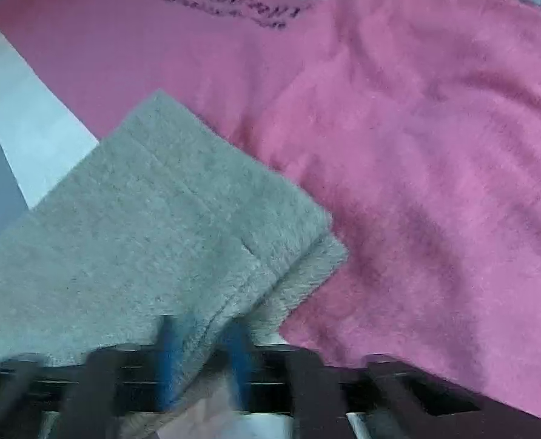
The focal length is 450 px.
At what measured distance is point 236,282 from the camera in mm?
156

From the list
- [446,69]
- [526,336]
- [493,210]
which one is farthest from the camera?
[446,69]

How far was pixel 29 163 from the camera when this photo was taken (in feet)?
0.99

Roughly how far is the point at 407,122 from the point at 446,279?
8.5 cm

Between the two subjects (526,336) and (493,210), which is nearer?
(526,336)

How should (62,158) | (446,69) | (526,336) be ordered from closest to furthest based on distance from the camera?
(526,336), (446,69), (62,158)

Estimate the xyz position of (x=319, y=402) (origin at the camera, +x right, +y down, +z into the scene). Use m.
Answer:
(0.009, 0.032, 0.075)

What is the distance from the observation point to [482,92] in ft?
0.70

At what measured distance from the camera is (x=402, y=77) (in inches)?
9.25

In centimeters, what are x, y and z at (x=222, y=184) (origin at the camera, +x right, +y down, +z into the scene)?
(-2.0, -1.5, 18.9)

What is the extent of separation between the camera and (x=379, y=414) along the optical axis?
7.5cm

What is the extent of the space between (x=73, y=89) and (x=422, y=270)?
0.30m

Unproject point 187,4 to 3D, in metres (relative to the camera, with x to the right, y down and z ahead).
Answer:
(-0.066, -0.183, 0.352)

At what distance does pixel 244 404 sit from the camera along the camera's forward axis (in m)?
0.09

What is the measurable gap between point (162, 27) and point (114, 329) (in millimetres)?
267

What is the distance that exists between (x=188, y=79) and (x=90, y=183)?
0.370 ft

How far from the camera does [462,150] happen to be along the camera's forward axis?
7.86 inches

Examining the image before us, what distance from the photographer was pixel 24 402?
0.224 ft

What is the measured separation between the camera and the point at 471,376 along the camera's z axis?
0.15 metres

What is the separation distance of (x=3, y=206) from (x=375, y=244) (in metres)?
0.25

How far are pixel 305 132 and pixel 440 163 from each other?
0.228ft

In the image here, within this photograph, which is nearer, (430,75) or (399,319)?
(399,319)

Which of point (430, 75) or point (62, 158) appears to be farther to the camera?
point (62, 158)
